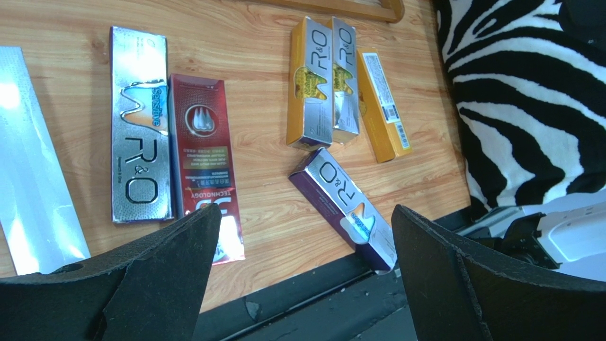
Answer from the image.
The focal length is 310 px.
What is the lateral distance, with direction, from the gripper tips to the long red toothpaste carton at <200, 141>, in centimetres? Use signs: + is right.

-10.8

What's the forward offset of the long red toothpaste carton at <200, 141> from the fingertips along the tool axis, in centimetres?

14.2

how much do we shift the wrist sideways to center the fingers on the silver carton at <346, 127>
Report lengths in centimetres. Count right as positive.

5.3

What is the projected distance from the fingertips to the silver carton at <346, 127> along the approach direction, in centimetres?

24.3

